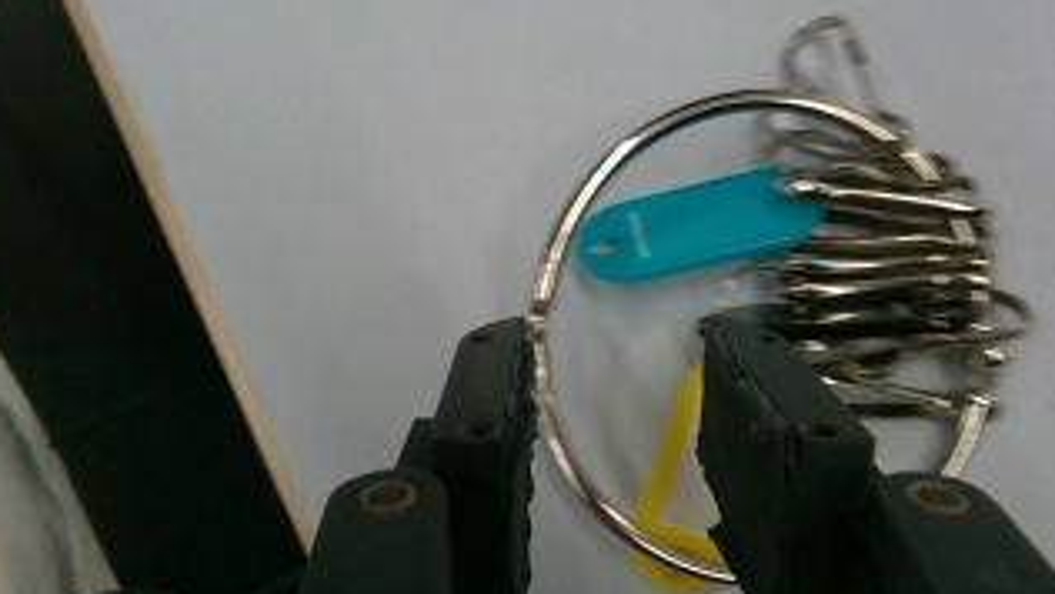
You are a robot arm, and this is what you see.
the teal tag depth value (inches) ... 6
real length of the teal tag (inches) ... 2
